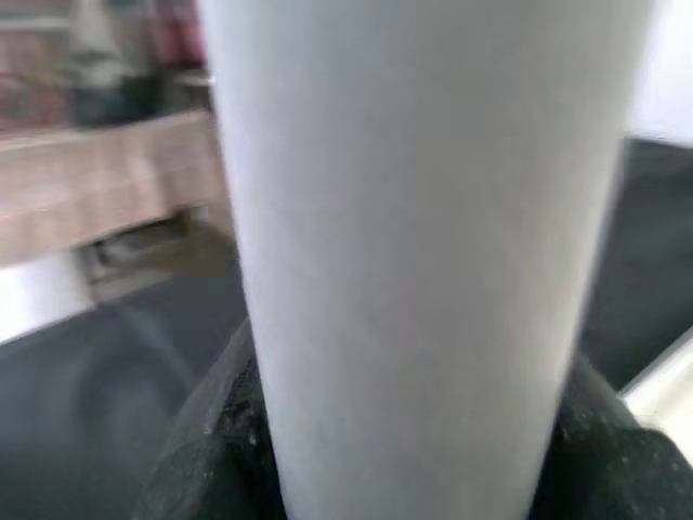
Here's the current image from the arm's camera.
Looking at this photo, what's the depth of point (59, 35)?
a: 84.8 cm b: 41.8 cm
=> a: 84.8 cm
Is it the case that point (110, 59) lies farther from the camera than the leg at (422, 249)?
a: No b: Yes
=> b: Yes
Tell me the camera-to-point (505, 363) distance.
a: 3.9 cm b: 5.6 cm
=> b: 5.6 cm
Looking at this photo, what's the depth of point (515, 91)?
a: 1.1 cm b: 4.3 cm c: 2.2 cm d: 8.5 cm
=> b: 4.3 cm
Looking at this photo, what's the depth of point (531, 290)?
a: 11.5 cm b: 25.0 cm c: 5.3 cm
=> c: 5.3 cm
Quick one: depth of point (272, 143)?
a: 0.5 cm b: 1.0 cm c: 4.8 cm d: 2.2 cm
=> c: 4.8 cm
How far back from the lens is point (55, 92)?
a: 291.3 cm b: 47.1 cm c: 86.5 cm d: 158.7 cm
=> c: 86.5 cm
